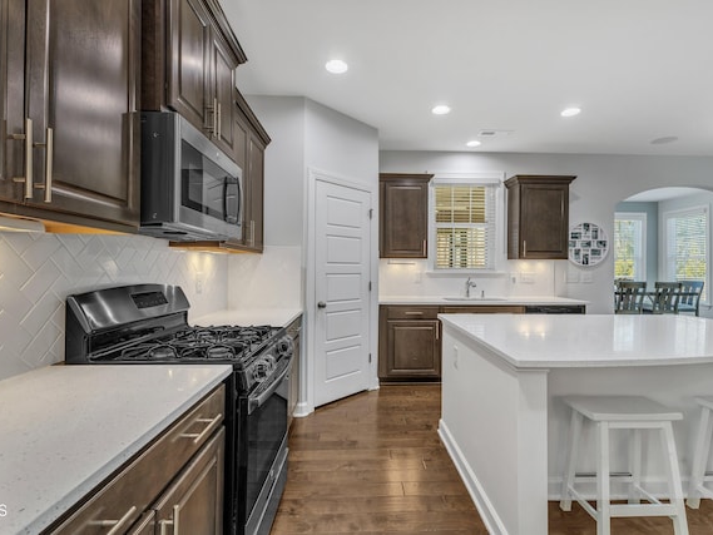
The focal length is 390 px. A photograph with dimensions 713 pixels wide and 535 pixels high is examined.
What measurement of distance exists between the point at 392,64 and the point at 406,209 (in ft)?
6.05

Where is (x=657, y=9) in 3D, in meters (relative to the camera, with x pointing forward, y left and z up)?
(2.20, -1.75, 1.50)

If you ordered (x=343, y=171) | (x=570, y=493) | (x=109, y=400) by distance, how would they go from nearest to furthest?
(x=109, y=400), (x=570, y=493), (x=343, y=171)

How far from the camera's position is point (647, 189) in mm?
5048

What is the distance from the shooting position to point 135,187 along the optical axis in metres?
1.34

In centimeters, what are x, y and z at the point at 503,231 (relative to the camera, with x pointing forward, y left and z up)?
(489, -187, 46)

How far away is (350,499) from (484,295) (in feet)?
11.1

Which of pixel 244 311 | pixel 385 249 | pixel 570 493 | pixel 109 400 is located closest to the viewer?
pixel 109 400

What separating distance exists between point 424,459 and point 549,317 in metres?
1.28

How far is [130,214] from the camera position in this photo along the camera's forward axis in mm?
1330

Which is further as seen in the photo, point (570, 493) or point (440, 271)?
point (440, 271)

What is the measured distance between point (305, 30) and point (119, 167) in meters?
1.80

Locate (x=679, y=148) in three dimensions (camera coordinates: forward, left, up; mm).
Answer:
(4750, -4055, 1492)

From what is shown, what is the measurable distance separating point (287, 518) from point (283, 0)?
9.17 ft

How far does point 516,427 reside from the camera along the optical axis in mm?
1546

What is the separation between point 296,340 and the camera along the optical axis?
3.01m

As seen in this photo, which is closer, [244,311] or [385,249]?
[244,311]

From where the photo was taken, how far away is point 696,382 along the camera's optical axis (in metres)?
1.96

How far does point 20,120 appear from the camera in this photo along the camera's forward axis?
2.92 feet

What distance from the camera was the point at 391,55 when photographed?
2.76 meters

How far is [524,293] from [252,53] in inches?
160

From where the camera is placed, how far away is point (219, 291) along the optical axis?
10.3ft

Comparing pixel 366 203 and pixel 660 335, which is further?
pixel 366 203
